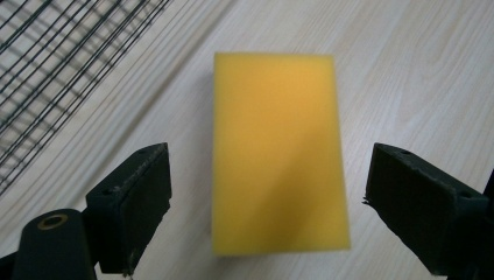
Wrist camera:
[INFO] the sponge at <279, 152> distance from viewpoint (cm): 13
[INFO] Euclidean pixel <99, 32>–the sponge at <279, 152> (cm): 15
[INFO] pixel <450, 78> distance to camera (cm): 18
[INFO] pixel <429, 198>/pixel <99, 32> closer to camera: pixel <429, 198>
